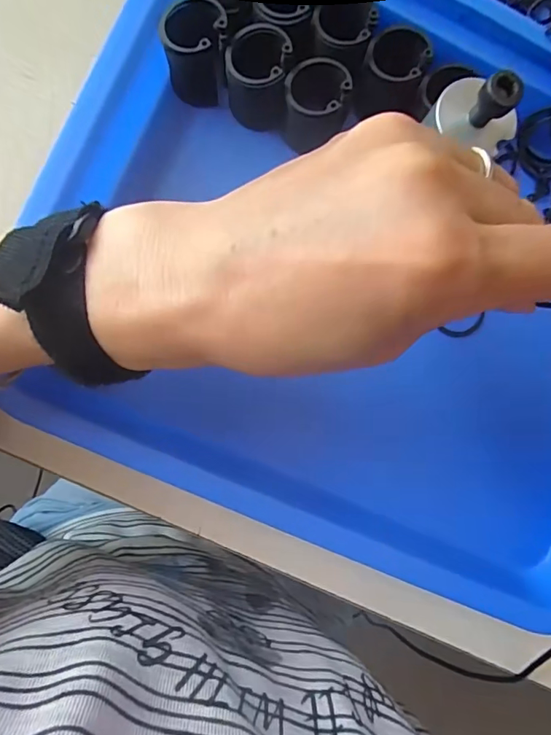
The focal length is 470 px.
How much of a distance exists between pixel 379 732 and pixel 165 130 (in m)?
0.340

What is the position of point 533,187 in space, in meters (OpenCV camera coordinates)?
(0.168, -0.117, 0.306)

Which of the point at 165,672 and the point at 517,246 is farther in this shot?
the point at 165,672

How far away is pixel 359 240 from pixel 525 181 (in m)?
0.260

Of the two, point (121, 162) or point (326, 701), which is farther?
point (121, 162)

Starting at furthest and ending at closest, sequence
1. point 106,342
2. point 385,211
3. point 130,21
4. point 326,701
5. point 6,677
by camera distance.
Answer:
point 130,21, point 326,701, point 6,677, point 106,342, point 385,211

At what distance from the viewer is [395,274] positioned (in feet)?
0.351

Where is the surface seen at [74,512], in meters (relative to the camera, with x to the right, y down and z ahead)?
(-0.183, 0.132, 0.428)

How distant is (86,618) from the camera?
209mm

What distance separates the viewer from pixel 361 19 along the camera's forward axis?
0.262m

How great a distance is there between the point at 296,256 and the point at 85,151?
0.623 ft

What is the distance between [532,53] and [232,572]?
373 millimetres

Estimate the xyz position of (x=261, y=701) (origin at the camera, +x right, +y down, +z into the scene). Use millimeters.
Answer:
(-6, 150, 211)

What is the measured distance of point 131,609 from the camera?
0.219m

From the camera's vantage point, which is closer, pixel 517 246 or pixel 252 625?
pixel 517 246

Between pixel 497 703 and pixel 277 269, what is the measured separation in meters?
0.648

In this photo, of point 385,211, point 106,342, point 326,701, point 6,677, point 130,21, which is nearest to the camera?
point 385,211

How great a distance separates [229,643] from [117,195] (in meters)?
0.254

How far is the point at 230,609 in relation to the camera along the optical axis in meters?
0.273

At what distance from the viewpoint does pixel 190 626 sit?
22.7 centimetres

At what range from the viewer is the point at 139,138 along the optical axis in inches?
10.95

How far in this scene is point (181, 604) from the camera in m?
0.241

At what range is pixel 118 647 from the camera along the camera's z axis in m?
0.193
